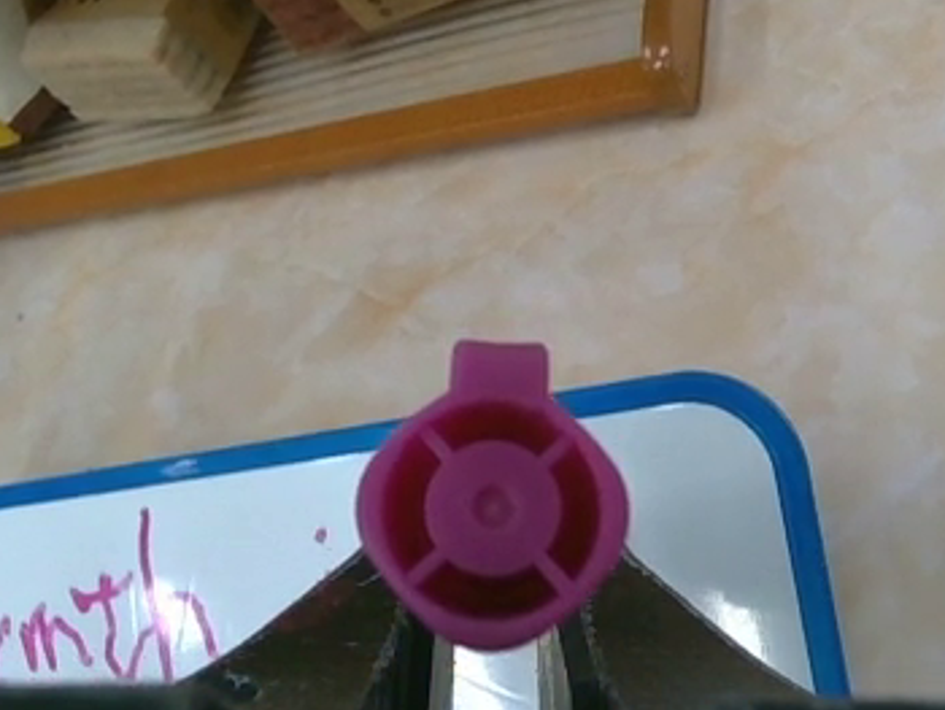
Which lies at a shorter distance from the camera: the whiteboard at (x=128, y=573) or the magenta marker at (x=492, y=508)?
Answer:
the magenta marker
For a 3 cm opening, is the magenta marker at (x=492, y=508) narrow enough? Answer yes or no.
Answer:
yes
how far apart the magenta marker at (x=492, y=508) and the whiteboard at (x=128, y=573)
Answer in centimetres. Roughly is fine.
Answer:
20 cm
